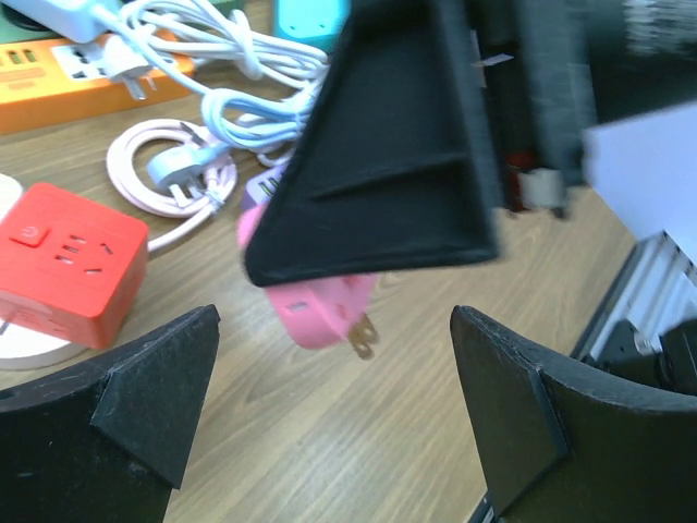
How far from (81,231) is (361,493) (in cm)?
25.0

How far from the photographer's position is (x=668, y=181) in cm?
59.9

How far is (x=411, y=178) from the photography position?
104 millimetres

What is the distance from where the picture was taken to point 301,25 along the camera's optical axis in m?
0.446

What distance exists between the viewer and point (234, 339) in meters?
0.314

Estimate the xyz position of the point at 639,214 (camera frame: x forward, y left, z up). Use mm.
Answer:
(643, -440, 82)

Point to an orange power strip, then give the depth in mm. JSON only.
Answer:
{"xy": [65, 77], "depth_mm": 308}

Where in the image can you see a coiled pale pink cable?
(120, 166)

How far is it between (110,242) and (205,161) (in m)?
0.124

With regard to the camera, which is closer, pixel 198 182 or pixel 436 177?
pixel 436 177

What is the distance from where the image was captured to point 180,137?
0.354 m

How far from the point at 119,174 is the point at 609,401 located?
0.331 meters

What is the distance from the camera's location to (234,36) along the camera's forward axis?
35.5 centimetres

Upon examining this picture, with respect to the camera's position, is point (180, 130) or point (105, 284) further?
point (180, 130)

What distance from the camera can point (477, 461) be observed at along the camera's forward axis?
1.176 feet

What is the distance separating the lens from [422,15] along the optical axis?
0.092 metres

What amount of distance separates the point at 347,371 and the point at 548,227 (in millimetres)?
350

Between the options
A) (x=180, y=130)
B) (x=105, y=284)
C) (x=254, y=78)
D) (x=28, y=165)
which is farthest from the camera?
(x=254, y=78)

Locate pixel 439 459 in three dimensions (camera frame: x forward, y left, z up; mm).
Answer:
(344, -71, -155)
